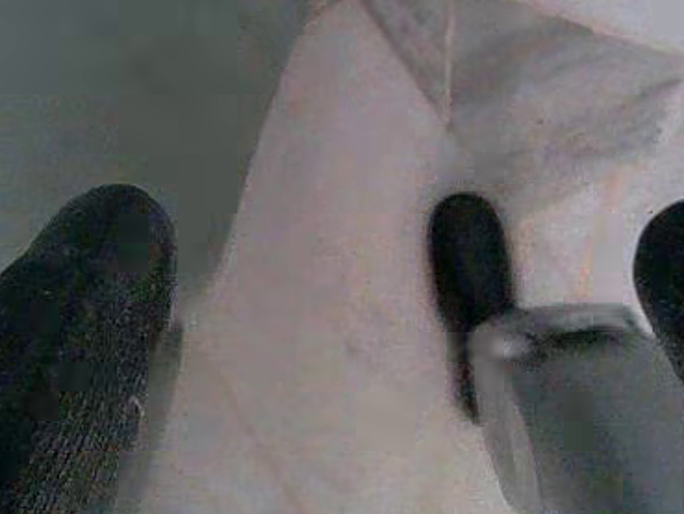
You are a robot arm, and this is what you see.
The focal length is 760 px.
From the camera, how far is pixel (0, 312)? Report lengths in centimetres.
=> 7.2 centimetres
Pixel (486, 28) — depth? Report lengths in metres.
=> 0.639 metres
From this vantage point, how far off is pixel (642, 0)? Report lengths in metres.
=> 0.631 metres
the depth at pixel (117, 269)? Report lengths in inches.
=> 3.3 inches
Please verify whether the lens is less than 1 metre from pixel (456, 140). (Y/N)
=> Y
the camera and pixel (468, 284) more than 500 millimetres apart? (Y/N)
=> Y
